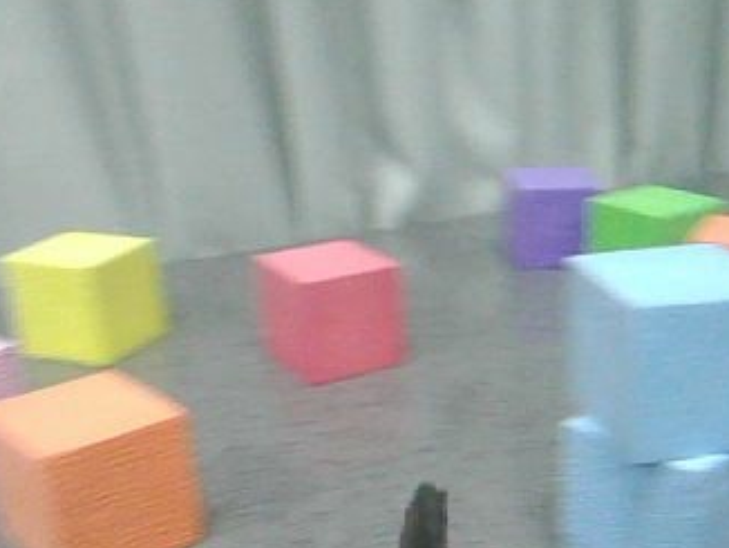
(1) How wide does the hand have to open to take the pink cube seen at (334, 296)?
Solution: 3.3 inches.
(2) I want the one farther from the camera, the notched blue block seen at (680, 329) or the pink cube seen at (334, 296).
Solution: The pink cube.
